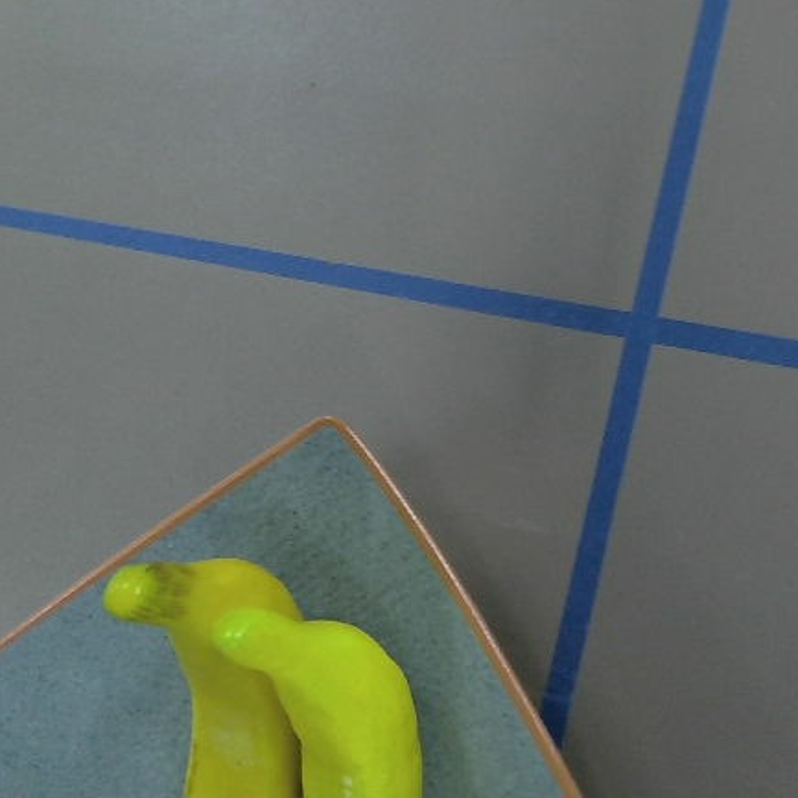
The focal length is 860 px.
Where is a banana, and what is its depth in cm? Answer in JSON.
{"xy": [343, 692], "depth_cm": 24.9}
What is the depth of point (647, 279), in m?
0.323
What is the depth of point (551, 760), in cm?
24.8
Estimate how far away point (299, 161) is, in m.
0.380
